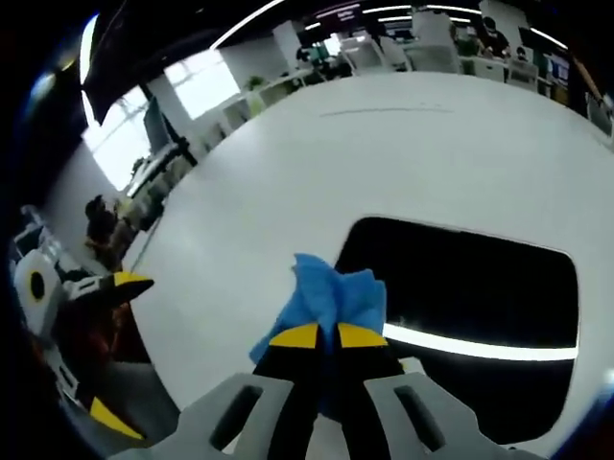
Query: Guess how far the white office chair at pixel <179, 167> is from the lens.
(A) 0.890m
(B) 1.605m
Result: (A)
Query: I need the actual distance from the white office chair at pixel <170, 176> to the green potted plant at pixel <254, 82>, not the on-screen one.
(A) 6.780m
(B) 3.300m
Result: (B)
